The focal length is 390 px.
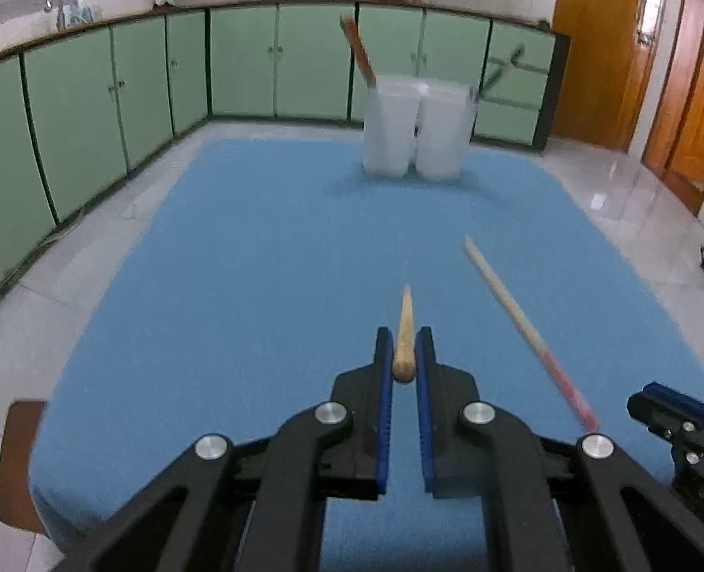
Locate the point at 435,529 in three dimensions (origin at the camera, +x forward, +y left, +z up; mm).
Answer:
(183, -42, -140)

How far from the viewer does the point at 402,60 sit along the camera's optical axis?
1827 mm

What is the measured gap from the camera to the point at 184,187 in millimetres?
472

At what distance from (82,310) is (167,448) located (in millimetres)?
1025

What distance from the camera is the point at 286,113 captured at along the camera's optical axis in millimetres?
2149

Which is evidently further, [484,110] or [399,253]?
[484,110]

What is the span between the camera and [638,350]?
277 mm

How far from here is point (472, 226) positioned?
422 mm

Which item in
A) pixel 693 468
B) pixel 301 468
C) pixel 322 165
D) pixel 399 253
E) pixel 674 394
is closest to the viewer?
pixel 301 468

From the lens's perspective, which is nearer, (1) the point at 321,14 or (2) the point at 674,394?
(2) the point at 674,394

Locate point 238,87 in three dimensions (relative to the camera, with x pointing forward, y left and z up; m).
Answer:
(2.076, 0.738, 1.194)

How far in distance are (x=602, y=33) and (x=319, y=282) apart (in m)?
2.842

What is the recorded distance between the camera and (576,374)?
26.3cm

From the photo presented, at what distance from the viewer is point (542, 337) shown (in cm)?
29.4

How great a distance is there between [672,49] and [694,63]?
22.4cm

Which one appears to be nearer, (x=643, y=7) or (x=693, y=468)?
(x=693, y=468)

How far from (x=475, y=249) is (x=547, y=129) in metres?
2.021

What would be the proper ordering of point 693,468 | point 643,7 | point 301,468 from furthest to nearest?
point 643,7
point 693,468
point 301,468

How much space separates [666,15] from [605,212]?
186.0 cm

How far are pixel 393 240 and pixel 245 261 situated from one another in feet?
0.496

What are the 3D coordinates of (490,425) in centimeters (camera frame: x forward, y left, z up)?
(7.3, -2.8, -3.0)

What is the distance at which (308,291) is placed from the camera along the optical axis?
33.1 centimetres

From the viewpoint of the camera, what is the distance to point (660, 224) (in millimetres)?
1478
